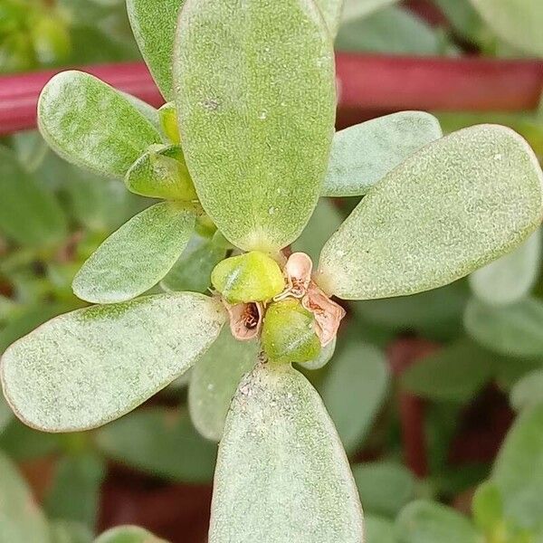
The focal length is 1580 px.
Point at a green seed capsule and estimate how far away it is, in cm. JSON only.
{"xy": [248, 278], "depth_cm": 13.2}
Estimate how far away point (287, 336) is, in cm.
13.0
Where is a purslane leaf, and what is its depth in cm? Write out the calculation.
Pixel: (136, 254)
Opposite edges: (81, 299), (192, 209)
Size in pixels = √((192 − 81)² + (299 − 209)²) = 143 px
Real size ≈ 1.2 cm
Distance from the camera = focal length × real size / size in pixels = 1580 × 1.2 / 143 = 13.3 cm
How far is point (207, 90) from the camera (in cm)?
12.6
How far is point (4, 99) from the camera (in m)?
0.17
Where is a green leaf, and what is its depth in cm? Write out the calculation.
Pixel: (281, 467)
Opposite edges: (261, 366), (296, 541)
Size in pixels = √((296 − 261)² + (541 − 366)²) = 178 px
Real size ≈ 1.5 cm
Distance from the camera = focal length × real size / size in pixels = 1580 × 1.5 / 178 = 13.3 cm
